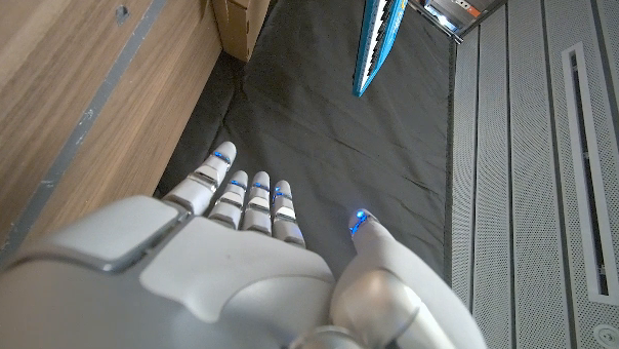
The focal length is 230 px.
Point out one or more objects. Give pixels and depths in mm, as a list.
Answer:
- keyboard (379, 37): 395 mm
- box (239, 14): 385 mm

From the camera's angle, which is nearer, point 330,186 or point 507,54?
point 330,186

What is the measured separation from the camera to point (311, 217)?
1.907ft

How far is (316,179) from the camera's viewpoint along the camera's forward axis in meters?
0.613

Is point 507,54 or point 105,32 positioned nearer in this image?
point 105,32

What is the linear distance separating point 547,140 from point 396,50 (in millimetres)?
1059

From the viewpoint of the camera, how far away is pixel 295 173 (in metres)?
0.592

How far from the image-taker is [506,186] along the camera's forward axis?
4.542 feet

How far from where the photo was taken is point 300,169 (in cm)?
60.0

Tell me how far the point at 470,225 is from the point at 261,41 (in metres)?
1.571

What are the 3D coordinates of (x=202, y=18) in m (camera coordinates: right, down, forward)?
(-0.176, -0.235, 0.367)

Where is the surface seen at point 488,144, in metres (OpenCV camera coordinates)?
(1.191, -0.186, 1.570)

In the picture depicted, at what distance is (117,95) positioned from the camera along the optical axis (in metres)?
0.227

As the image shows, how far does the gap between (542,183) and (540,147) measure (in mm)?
197

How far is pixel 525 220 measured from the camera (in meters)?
1.248

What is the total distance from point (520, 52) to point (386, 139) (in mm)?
1562

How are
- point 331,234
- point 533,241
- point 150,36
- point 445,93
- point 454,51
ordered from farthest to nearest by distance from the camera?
point 533,241 > point 454,51 > point 445,93 > point 331,234 > point 150,36

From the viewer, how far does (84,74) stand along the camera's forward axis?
17.8cm
